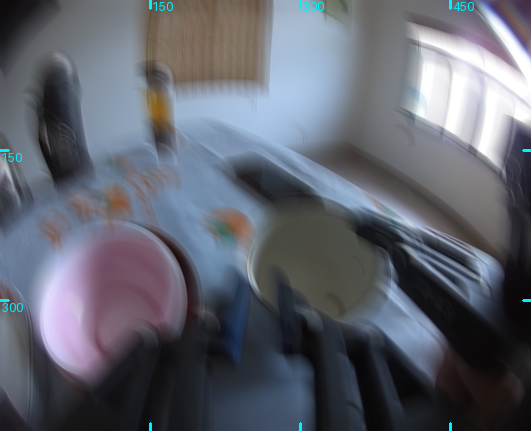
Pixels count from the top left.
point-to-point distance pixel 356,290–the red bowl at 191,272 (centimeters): 12.1
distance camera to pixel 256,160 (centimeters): 38.4
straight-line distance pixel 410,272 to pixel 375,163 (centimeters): 331.4
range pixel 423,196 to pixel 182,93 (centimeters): 320.6
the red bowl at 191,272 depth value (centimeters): 11.6
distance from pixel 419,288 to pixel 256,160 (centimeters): 36.2
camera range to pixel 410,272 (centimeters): 7.5
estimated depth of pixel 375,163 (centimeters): 270.0
